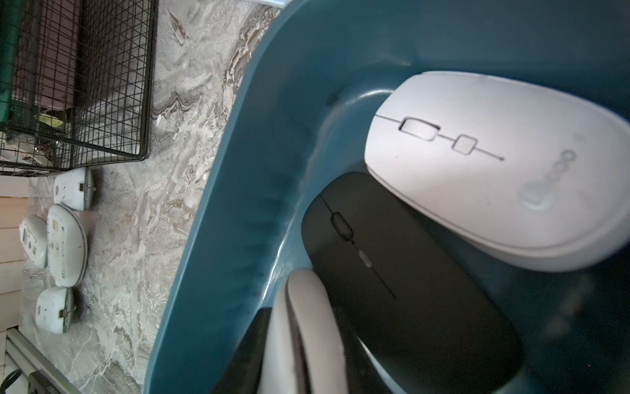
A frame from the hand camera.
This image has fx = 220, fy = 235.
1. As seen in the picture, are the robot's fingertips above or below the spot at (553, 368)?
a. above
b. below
a
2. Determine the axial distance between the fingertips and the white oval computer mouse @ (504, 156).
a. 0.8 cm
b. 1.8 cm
b
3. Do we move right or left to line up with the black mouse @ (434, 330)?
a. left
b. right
b
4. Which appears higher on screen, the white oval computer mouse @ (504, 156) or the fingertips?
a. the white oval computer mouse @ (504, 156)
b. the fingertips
a
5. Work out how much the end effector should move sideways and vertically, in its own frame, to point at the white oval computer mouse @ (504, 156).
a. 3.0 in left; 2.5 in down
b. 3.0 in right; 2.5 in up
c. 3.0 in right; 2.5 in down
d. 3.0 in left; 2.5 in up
b
